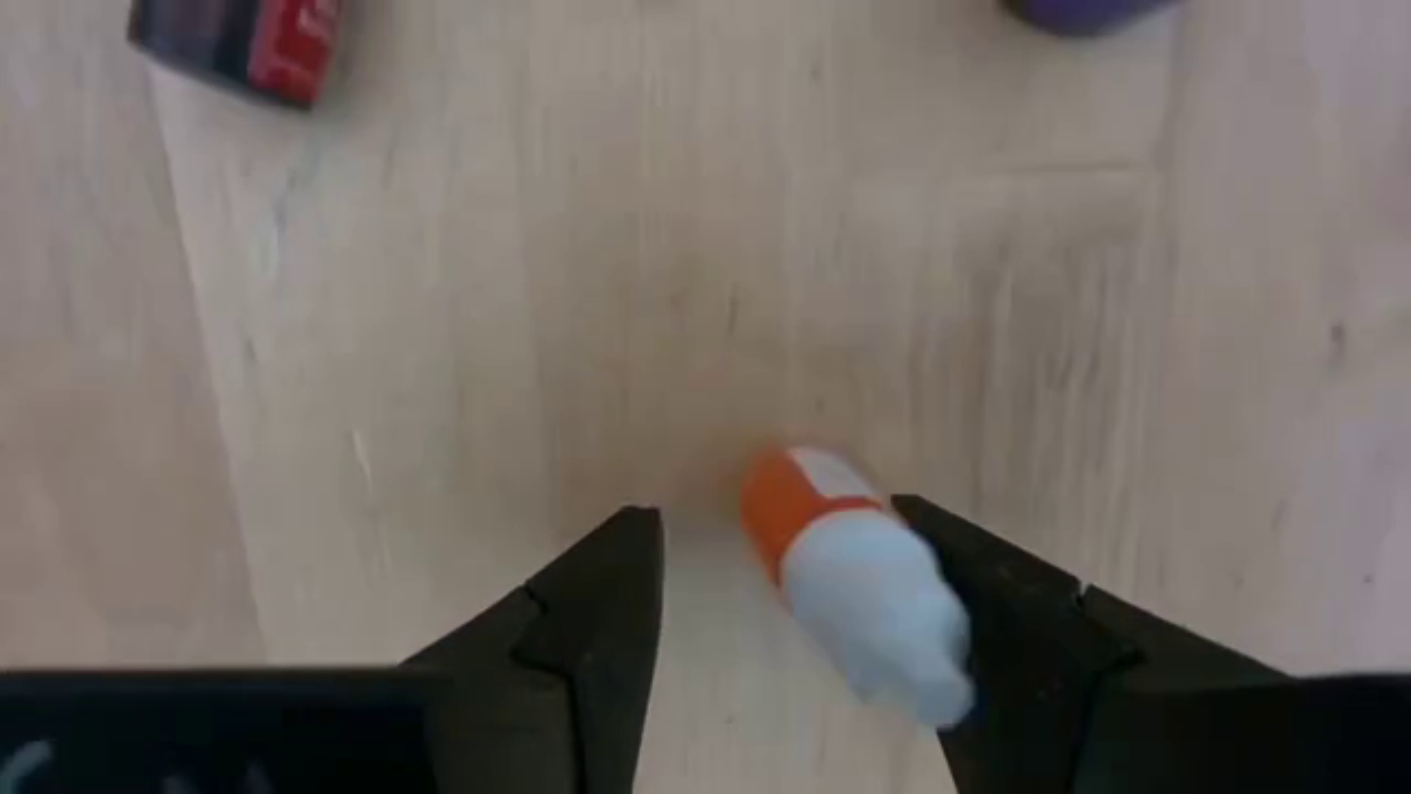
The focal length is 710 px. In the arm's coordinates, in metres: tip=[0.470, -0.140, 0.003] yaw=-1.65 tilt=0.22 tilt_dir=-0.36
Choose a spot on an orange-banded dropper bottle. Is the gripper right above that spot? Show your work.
Orange-banded dropper bottle: pixel (854, 570)
Spot straight below the gripper: (779, 521)
Gap right in the picture: about 0.003 m
Gap up in the picture: about 0.005 m (measured in the arm's xy plane; from this camera angle, the point appears below the landing spot)
Picture right, in the arm's axes = (cos(yaw), sin(yaw)) = (cos(-1.65), sin(-1.65)) = (-0.079, -0.997)
Picture up, in the arm's axes = (-sin(yaw), cos(yaw)) = (0.997, -0.079)
Move = gap right * picture right + gap up * picture up = 0.003 * (-0.079, -0.997) + 0.005 * (0.997, -0.079) = (0.005, -0.003) m
New position = tip + move = (0.470, -0.140) + (0.005, -0.003) = (0.475, -0.143) m
Length of the move = sqrt(0.005^2 + (-0.003)^2) = 0.006 m
Lined up (within 0.02 m)? 0.006 < 0.02, so yes
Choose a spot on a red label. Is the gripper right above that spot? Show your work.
Red label: pixel (292, 47)
Spot straight below the gripper: (779, 521)
Gap right in the picture: about -0.060 m
Gap up in the picture: about 0.062 m
Picture right, in the arm's axes = (cos(yaw), sin(yaw)) = (cos(-1.65), sin(-1.65)) = (-0.079, -0.997)
Picture up, in the arm's axes = (-sin(yaw), cos(yaw)) = (0.997, -0.079)
Move = gap right * picture right + gap up * picture up = -0.060 * (-0.079, -0.997) + 0.062 * (0.997, -0.079) = (0.067, 0.055) m
New position = tip + move = (0.470, -0.140) + (0.067, 0.055) = (0.537, -0.085) m
Length of the move = sqrt(0.067^2 + 0.055^2) = 0.087 m
Lined up (within 0.02 m)? 0.087 >= 0.02, so no
